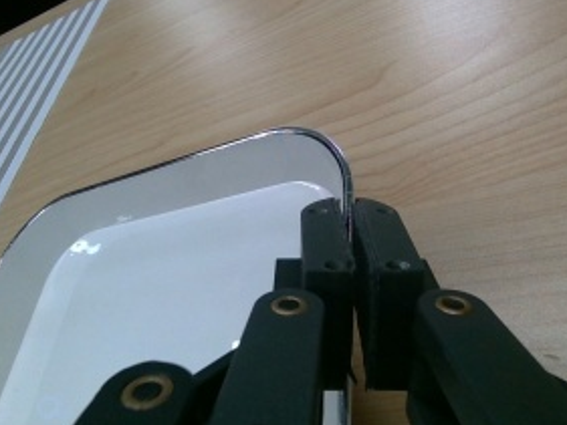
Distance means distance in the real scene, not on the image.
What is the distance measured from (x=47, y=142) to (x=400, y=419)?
31.6 cm

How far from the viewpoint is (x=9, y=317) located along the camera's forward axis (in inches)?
7.51

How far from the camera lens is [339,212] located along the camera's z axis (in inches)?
3.85

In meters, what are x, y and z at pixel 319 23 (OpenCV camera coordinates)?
(0.022, -0.112, 0.256)

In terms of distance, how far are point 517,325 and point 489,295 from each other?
12mm

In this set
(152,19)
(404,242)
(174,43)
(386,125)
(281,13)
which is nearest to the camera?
(404,242)

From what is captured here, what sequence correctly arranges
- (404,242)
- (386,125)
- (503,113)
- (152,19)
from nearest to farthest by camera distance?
1. (404,242)
2. (503,113)
3. (386,125)
4. (152,19)

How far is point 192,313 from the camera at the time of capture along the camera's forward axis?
16.3cm

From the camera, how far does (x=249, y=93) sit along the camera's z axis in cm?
24.8

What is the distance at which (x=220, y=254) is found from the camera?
0.172m

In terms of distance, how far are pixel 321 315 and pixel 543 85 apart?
5.75 inches

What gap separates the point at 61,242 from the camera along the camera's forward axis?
0.209 m

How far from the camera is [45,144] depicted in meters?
0.332

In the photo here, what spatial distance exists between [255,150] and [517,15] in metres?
0.132

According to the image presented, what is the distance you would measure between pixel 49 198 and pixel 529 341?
0.896 ft

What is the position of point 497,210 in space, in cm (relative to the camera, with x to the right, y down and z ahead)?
(7.1, -0.1, 14.1)

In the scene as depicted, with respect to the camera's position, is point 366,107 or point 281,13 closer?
point 366,107

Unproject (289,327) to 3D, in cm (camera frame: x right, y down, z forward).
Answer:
(0.1, 1.7, 6.5)

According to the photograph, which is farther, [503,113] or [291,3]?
[291,3]

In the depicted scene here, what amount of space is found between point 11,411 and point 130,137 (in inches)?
6.43

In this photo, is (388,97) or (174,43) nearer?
(388,97)

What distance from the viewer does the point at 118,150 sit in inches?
10.95

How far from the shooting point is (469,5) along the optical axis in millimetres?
205
